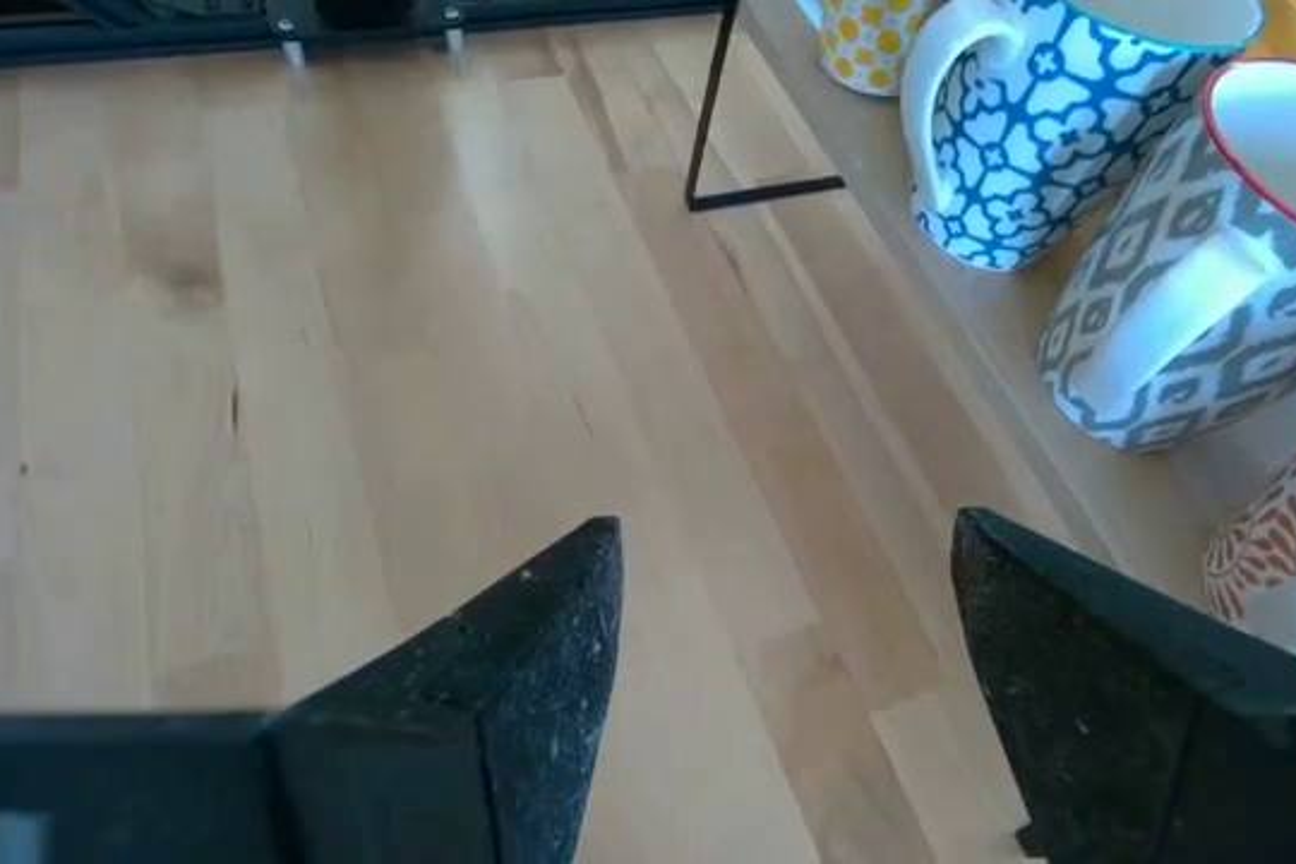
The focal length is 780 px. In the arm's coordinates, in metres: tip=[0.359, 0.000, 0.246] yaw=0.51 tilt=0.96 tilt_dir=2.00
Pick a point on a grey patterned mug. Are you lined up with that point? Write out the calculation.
Grey patterned mug: pixel (1261, 265)
Where the gripper would land if it went straight down: (655, 823)
Offset right in the image ~ 0.132 m
Offset up in the image ~ 0.098 m
Image right, in the arm's axes = (cos(yaw), sin(yaw)) = (cos(0.51), sin(0.51)) = (0.873, 0.488)
Image up, in the arm's axes = (-sin(yaw), cos(yaw)) = (-0.488, 0.873)
Move = offset right * image right + offset up * image up = 0.132 * (0.873, 0.488) + 0.098 * (-0.488, 0.873) = (0.067, 0.150) m
Goal = tip + move = (0.359, 0.000) + (0.067, 0.150) = (0.426, 0.150) m
Length of the move = sqrt(0.067**2 + 0.150**2) = 0.164 m
Lined up (within 0.02 m)? 0.164 >= 0.02, so no
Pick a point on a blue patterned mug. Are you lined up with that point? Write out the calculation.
Blue patterned mug: pixel (1045, 121)
Where the gripper would land if it went straight down: (655, 823)
Offset right in the image ~ 0.102 m
Offset up in the image ~ 0.177 m
Image right, in the arm's axes = (cos(yaw), sin(yaw)) = (cos(0.51), sin(0.51)) = (0.873, 0.488)
Image up, in the arm's axes = (-sin(yaw), cos(yaw)) = (-0.488, 0.873)
Move = offset right * image right + offset up * image up = 0.102 * (0.873, 0.488) + 0.177 * (-0.488, 0.873) = (0.003, 0.204) m
Goal = tip + move = (0.359, 0.000) + (0.003, 0.204) = (0.362, 0.204) m
Length of the move = sqrt(0.003**2 + 0.204**2) = 0.204 m
Lined up (within 0.02 m)? 0.204 >= 0.02, so no
